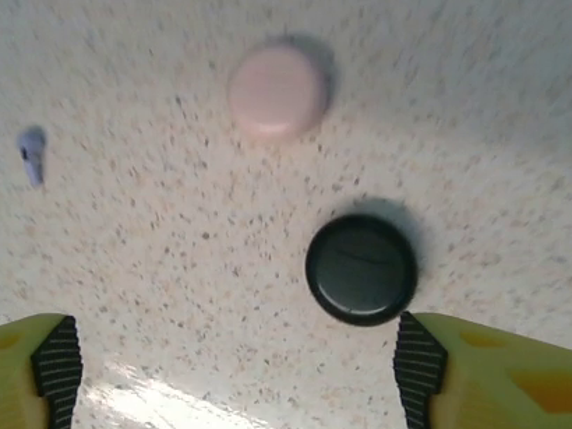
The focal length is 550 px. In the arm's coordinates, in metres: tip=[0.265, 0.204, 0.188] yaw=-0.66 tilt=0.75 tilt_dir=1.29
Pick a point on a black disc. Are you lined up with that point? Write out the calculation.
Black disc: at (362, 270)
Spot straight below the gripper: (351, 292)
Offset right in the picture: about 0.005 m
Offset up in the picture: about 0.010 m
Picture right, in the arm's axes = (cos(yaw), sin(yaw)) = (cos(-0.66), sin(-0.66)) = (0.790, -0.613)
Picture up, in the arm's axes = (-sin(yaw), cos(yaw)) = (0.613, 0.790)
Move = offset right * picture right + offset up * picture up = 0.005 * (0.790, -0.613) + 0.010 * (0.613, 0.790) = (0.010, 0.005) m
Target = tip + move = (0.265, 0.204) + (0.010, 0.005) = (0.275, 0.209) m
Length of the move = sqrt(0.010^2 + 0.005^2) = 0.011 m
Lined up (within 0.02 m)? 0.011 < 0.02, so yes
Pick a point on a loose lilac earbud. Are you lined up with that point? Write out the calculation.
Loose lilac earbud: at (32, 154)
Spot straight below the gripper: (351, 292)
Offset right in the picture: about -0.179 m
Offset up in the picture: about 0.075 m
Picture right, in the arm's axes = (cos(yaw), sin(yaw)) = (cos(-0.66), sin(-0.66)) = (0.790, -0.613)
Picture up, in the arm's axes = (-sin(yaw), cos(yaw)) = (0.613, 0.790)
Move = offset right * picture right + offset up * picture up = -0.179 * (0.790, -0.613) + 0.075 * (0.613, 0.790) = (-0.095, 0.169) m
Target = tip + move = (0.265, 0.204) + (-0.095, 0.169) = (0.170, 0.373) m
Length of the move = sqrt((-0.095)^2 + 0.169^2) = 0.194 m
Lined up (within 0.02 m)? 0.194 >= 0.02, so no
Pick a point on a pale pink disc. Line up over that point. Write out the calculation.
Pale pink disc: at (276, 90)
Spot straight below the gripper: (351, 292)
Offset right in the picture: about -0.030 m
Offset up in the picture: about 0.094 m
Picture right, in the arm's axes = (cos(yaw), sin(yaw)) = (cos(-0.66), sin(-0.66)) = (0.790, -0.613)
Picture up, in the arm's axes = (-sin(yaw), cos(yaw)) = (0.613, 0.790)
Move = offset right * picture right + offset up * picture up = -0.030 * (0.790, -0.613) + 0.094 * (0.613, 0.790) = (0.034, 0.093) m
Target = tip + move = (0.265, 0.204) + (0.034, 0.093) = (0.299, 0.297) m
Length of the move = sqrt(0.034^2 + 0.093^2) = 0.099 m
Lined up before moving (within 0.02 m)? 0.099 >= 0.02, so no
